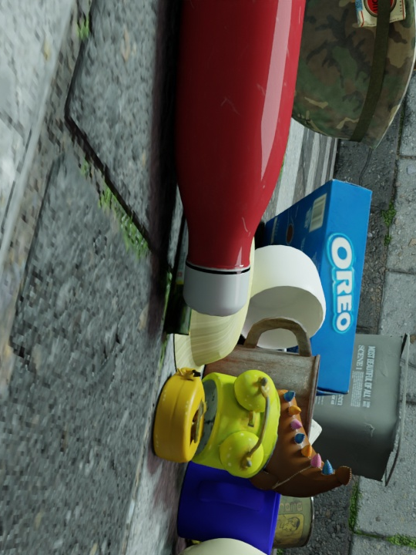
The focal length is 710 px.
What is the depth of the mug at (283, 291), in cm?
72.8
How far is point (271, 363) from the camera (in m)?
0.637
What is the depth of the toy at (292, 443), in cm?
59.5
